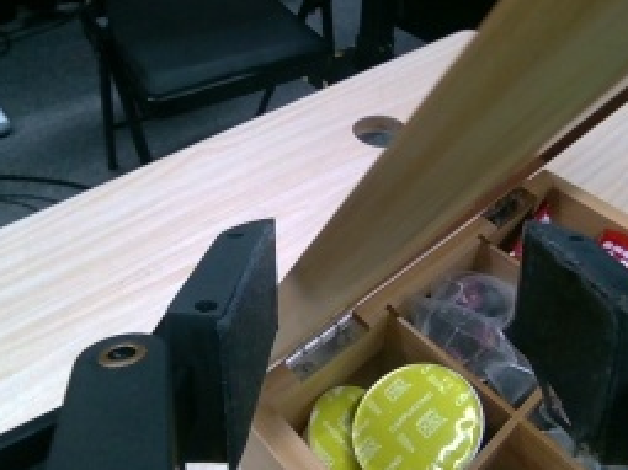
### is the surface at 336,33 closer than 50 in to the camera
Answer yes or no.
no

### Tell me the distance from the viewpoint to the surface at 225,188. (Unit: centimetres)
The depth is 41.1 cm.

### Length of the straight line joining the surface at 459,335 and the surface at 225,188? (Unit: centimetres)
Estimated: 23.4 cm.

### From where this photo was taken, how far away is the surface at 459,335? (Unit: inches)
Roughly 9.2 in from the viewpoint.

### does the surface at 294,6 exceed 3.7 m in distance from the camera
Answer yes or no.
no

